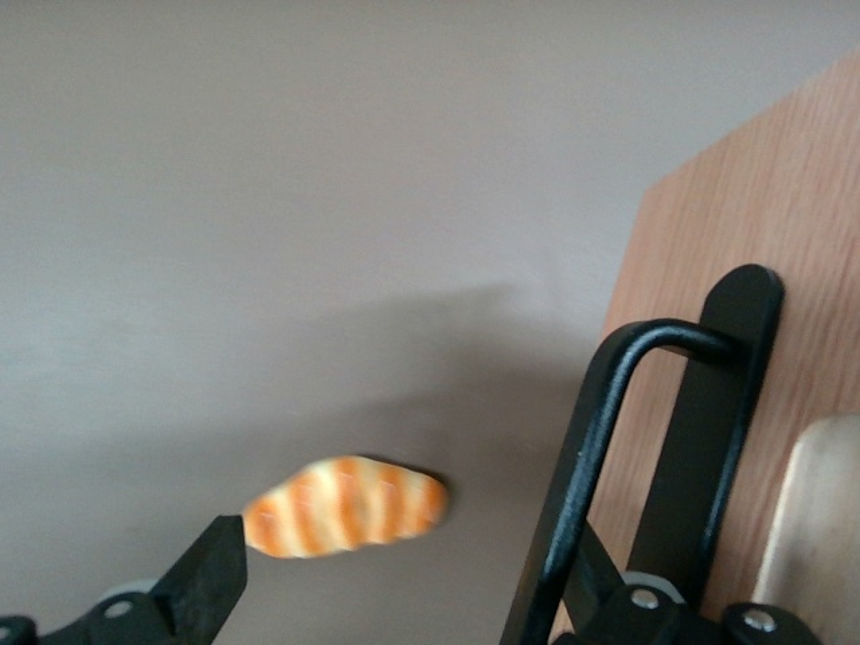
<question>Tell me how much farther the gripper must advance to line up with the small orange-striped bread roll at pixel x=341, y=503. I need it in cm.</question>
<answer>Looks like 15.9 cm.</answer>
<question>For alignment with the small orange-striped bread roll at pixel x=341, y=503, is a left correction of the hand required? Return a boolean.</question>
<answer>True</answer>
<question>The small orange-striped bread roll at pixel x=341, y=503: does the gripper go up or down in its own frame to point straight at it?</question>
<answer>You'd move down.</answer>
